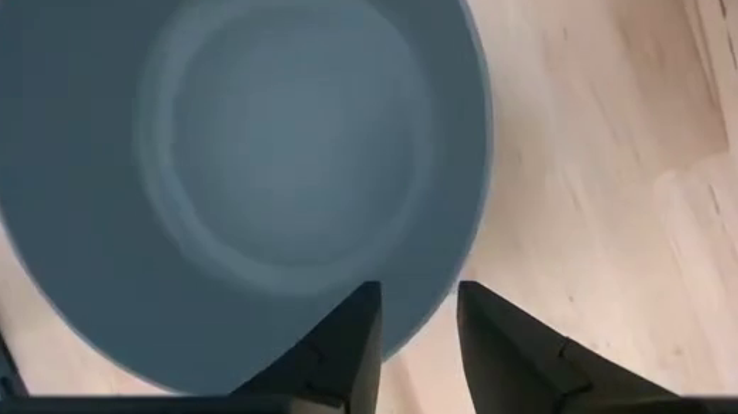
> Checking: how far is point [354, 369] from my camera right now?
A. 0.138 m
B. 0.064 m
B.
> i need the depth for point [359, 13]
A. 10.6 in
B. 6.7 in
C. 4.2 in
B.
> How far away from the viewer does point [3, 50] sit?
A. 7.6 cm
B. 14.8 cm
B.
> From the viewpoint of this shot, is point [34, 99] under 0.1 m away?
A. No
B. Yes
A.
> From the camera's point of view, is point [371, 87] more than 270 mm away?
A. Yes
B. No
B.
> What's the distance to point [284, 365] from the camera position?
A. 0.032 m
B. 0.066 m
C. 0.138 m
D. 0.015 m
B.
